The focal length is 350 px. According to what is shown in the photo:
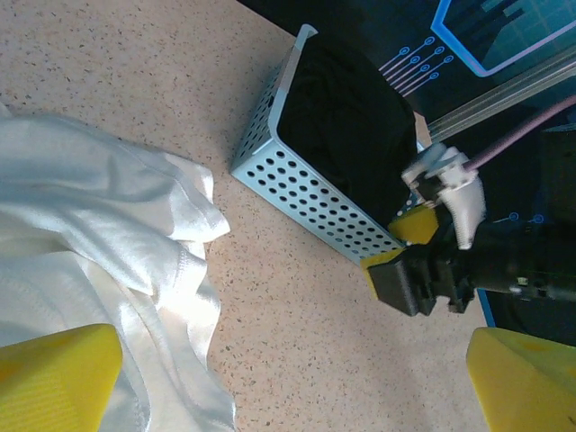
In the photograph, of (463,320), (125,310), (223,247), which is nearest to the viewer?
(125,310)

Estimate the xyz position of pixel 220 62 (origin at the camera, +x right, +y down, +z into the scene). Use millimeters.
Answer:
(-80, -182, 414)

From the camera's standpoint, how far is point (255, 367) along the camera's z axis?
308 millimetres

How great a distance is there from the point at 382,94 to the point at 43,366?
16.94 inches

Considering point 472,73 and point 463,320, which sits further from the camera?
point 472,73

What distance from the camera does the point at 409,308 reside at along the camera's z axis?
29.8 cm

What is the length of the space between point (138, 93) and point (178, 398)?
0.262 m

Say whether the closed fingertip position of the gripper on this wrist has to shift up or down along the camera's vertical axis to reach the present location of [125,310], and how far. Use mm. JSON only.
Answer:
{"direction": "down", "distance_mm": 20}

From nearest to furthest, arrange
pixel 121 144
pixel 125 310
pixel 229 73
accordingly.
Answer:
1. pixel 125 310
2. pixel 121 144
3. pixel 229 73

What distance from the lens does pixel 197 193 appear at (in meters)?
0.301

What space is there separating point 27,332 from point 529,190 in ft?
2.683

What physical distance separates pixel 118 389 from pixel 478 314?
67.0cm

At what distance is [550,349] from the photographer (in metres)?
0.075

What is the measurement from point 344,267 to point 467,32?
0.473 m

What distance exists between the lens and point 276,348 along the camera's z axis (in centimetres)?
33.1

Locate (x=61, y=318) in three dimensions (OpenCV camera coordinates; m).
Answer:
(-0.105, 0.047, 0.160)

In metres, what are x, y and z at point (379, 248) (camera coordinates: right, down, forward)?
(0.105, 0.038, 0.401)

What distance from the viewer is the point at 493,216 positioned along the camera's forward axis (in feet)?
2.262

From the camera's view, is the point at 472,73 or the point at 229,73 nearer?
the point at 229,73

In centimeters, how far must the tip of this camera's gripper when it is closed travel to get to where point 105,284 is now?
14.4

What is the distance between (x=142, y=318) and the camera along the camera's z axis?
21.0cm

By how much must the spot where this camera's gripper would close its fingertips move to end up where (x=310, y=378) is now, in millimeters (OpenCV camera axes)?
(21, 127, 252)

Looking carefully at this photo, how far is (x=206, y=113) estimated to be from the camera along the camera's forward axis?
1.219 ft

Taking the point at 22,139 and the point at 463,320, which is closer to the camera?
the point at 22,139

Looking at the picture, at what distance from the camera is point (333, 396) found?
356mm

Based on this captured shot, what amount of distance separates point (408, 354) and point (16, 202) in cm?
45.6

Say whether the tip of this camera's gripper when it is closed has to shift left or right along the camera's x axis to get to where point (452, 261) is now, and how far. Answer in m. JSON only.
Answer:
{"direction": "right", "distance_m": 0.125}
